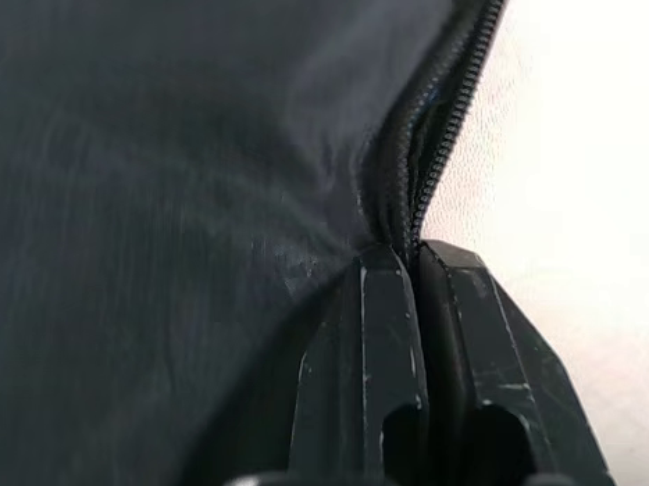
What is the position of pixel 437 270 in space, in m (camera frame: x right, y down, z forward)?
(0.017, 0.004, 0.081)

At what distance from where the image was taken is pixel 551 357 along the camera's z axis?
0.067 meters

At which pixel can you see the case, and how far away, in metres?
(127, 154), 0.104 metres

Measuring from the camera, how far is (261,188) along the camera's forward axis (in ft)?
0.334

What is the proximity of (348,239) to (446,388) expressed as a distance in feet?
0.121

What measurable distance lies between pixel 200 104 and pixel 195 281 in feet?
0.112

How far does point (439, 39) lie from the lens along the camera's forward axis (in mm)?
106

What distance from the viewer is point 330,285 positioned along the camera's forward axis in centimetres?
9.4

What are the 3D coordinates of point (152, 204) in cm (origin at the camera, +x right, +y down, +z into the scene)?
(-3.1, -0.7, 10.1)

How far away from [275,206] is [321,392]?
0.148 ft

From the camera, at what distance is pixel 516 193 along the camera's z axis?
11.2 centimetres

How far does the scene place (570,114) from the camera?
0.115 m

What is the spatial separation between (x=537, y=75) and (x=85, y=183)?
95 millimetres

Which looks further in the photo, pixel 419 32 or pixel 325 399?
pixel 419 32

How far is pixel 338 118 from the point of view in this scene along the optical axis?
10.4 centimetres

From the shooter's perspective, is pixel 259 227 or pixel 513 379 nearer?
pixel 513 379

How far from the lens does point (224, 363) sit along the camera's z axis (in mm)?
94
